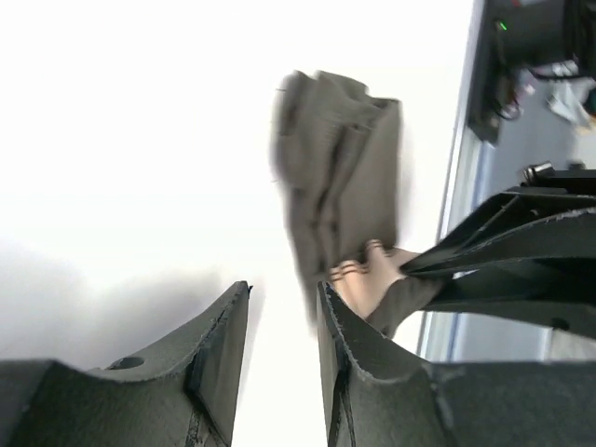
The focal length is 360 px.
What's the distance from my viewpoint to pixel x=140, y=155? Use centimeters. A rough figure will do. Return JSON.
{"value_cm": 14}

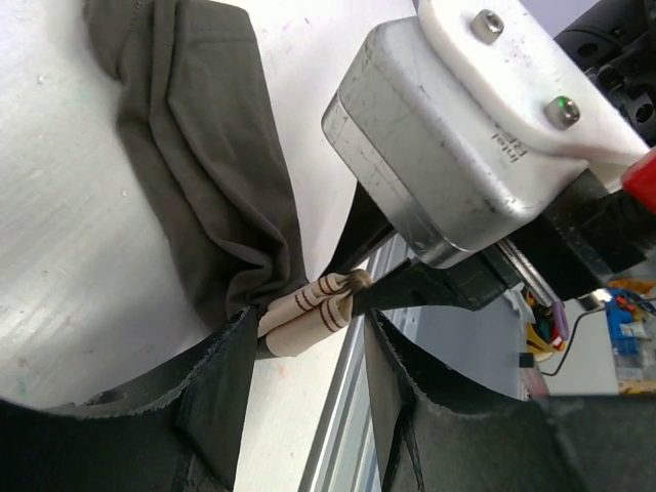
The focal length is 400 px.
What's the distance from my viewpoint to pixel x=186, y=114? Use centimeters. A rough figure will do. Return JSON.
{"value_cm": 17}

